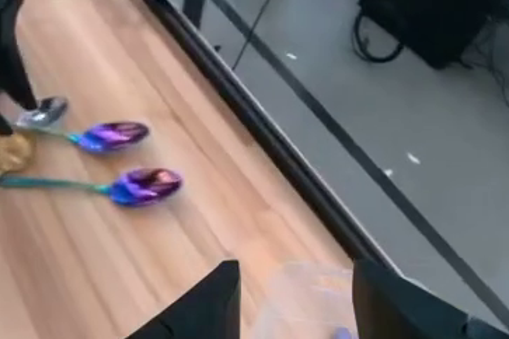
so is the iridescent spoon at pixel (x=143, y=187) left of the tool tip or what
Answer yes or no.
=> Yes.
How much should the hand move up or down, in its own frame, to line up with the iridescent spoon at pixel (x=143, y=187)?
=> Down: 7.9 cm.
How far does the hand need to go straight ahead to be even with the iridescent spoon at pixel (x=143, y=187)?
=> 29.4 cm.
